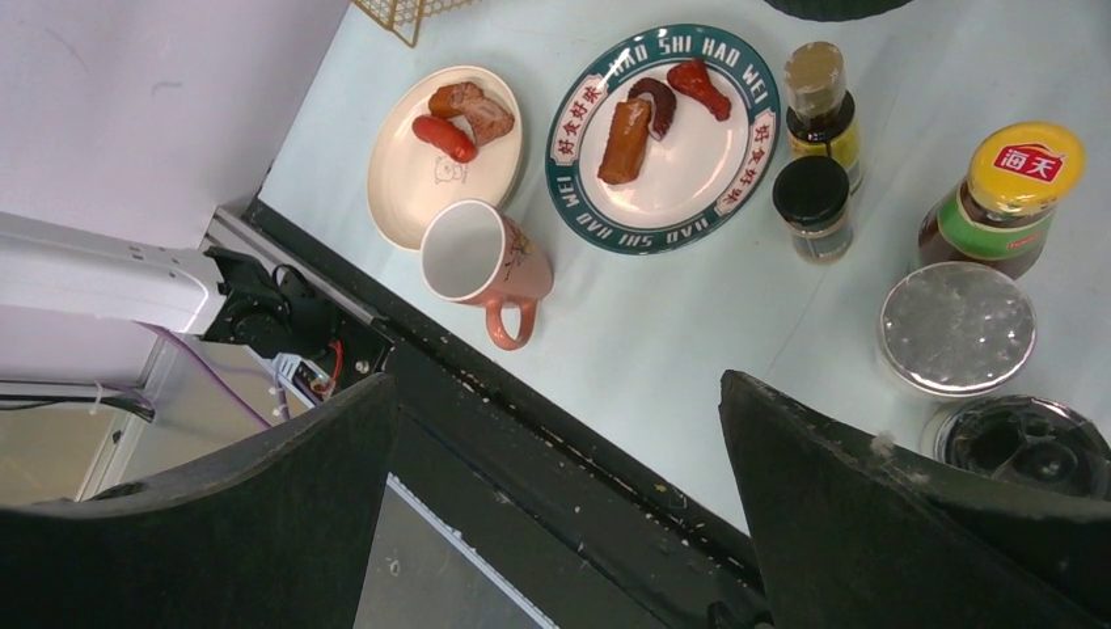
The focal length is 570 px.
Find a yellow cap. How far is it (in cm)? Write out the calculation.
Pixel: (1027, 160)
Opposite edges: (1026, 122), (1026, 214)
Size in pixels = 214 - 122 = 92 px
Real size ~ 3.4 cm
Distance = focal length * real size / size in pixels = 570 * 3.4 / 92 = 21.1 cm
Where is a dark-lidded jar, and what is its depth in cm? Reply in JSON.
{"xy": [811, 182], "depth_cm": 31.9}
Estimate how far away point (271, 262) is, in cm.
71.1
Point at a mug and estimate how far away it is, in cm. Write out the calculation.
Pixel: (480, 241)
Opposite edges: (431, 222), (537, 310)
Size in pixels = sqrt((537 - 431)**2 + (310 - 222)**2) = 138 px
Real size ~ 11.6 cm
Distance = focal length * real size / size in pixels = 570 * 11.6 / 138 = 47.9 cm
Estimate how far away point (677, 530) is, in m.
0.425
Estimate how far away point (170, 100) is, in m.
0.690
